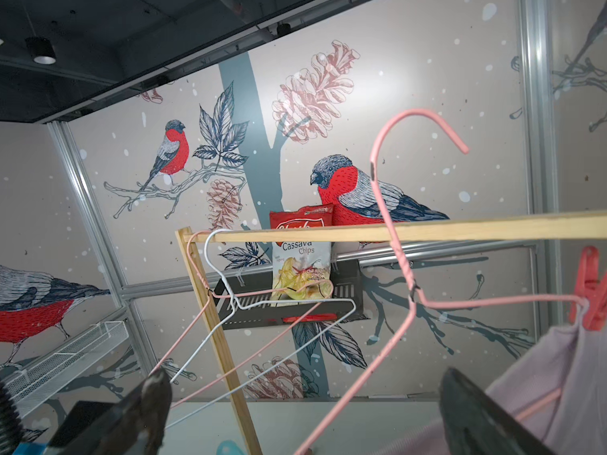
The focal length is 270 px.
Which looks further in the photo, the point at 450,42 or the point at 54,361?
the point at 54,361

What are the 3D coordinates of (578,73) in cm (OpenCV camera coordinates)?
(45.0, -23.4, 44.1)

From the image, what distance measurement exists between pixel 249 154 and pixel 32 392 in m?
0.743

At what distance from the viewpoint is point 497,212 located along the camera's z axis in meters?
0.624

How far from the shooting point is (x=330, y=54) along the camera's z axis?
0.621m

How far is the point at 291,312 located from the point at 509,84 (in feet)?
2.123

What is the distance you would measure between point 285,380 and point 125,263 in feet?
2.134

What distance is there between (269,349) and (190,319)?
29.1 centimetres

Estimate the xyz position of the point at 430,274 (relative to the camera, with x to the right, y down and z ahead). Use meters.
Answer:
(0.338, 0.116, 0.719)

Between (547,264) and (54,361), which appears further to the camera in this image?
(54,361)

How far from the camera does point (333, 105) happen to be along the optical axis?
0.652 metres

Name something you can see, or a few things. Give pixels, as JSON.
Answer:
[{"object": "red clothespin", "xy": [599, 285]}]

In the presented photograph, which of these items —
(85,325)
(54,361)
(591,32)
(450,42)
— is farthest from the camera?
(85,325)

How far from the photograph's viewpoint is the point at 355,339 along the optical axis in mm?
825

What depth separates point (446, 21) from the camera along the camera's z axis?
55.4 cm

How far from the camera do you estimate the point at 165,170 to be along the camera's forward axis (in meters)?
0.799

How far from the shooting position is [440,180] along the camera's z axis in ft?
2.093

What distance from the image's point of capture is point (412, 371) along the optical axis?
79.5 cm
